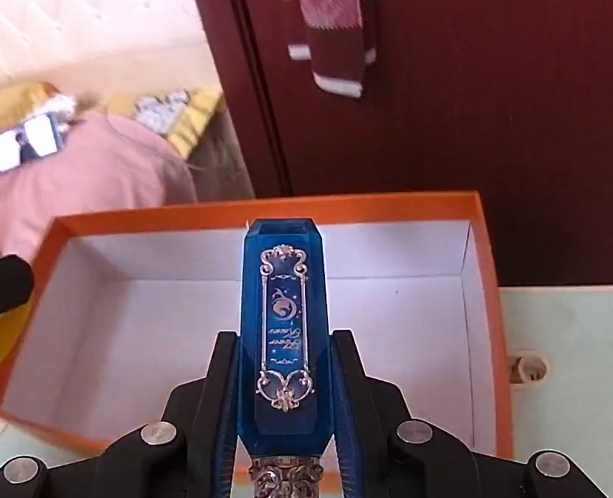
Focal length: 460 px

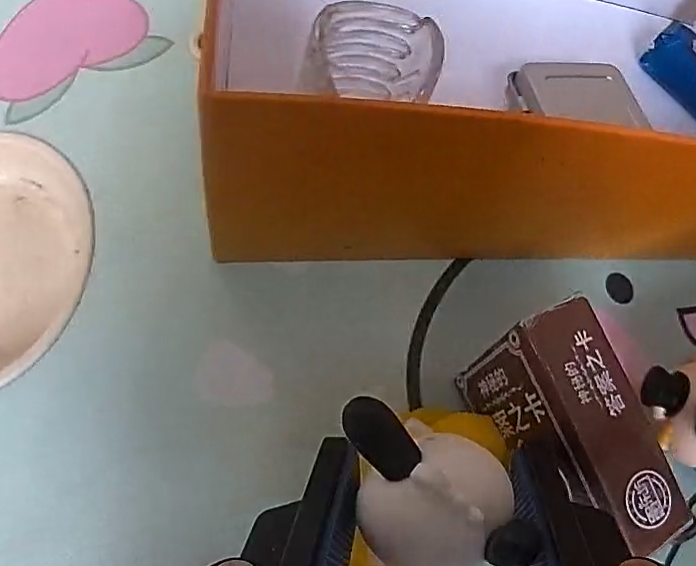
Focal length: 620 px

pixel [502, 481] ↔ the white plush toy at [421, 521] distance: 0.018 m.
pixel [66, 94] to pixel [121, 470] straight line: 0.114 m.
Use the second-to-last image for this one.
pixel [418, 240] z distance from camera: 0.225 m.
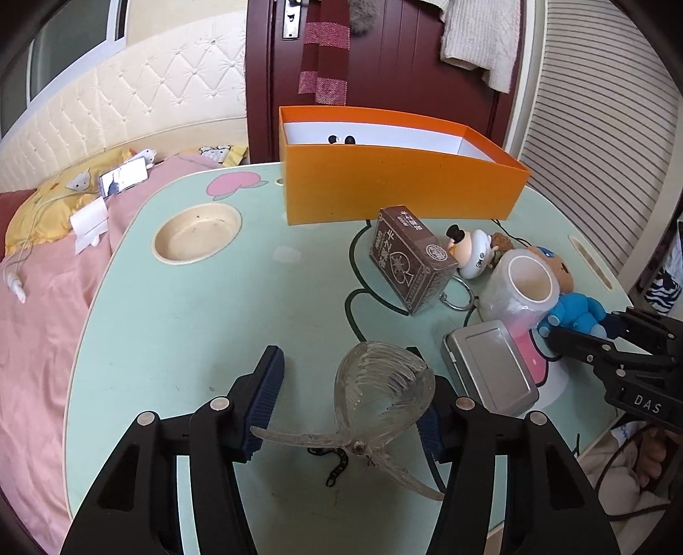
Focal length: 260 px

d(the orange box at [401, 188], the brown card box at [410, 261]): 0.081 m.
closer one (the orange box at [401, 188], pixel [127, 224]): The orange box at [401, 188].
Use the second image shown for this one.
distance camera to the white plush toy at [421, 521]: 0.089 m.
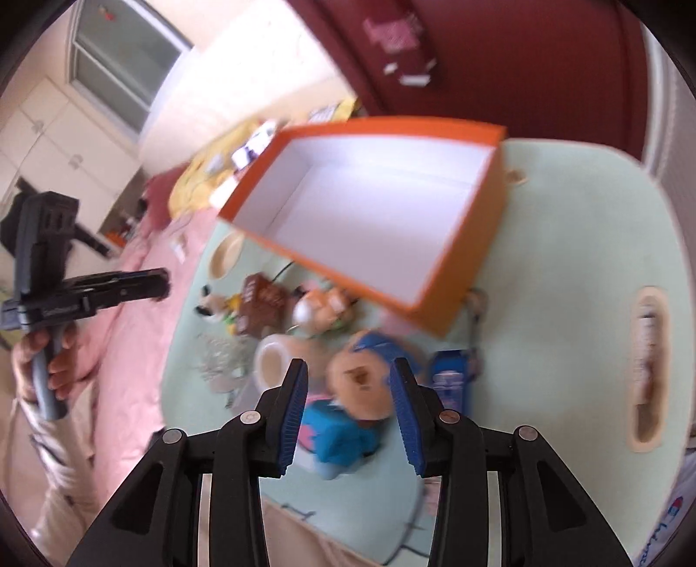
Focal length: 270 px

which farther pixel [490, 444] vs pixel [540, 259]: Pixel [540, 259].
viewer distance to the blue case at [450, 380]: 0.130 m.
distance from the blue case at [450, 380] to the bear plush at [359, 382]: 0.049 m.
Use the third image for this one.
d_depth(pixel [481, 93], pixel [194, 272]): 0.395 m.
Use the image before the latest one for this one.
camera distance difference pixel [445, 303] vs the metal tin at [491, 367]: 0.051 m.
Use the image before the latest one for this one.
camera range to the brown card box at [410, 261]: 0.138 m.
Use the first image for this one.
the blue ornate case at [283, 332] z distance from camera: 0.110 m.
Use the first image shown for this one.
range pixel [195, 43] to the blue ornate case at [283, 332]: 0.666 m.
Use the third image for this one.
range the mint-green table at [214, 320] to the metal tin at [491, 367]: 0.150 m.
